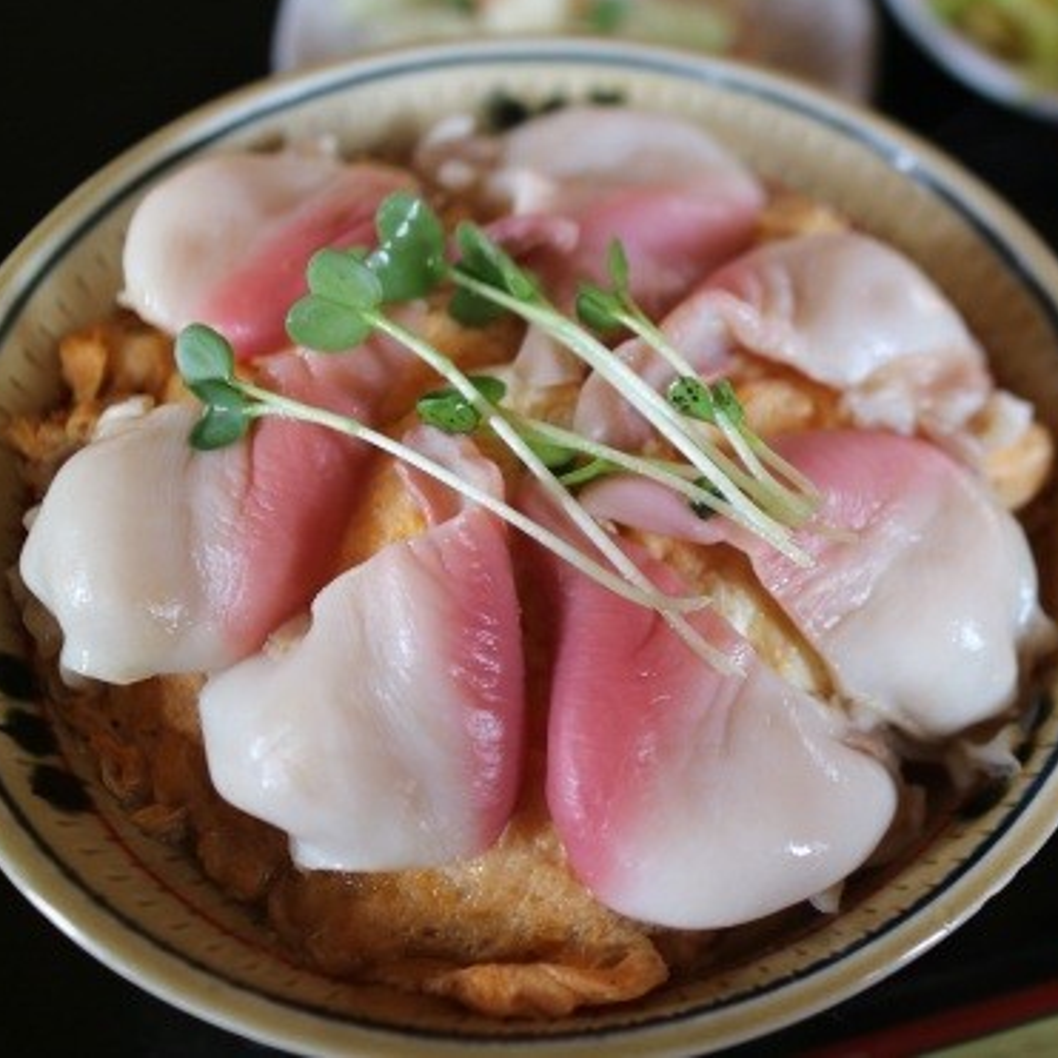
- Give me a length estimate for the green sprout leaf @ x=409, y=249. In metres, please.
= 0.015
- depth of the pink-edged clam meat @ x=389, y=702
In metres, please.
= 0.241
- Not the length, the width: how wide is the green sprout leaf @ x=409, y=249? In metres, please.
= 0.010
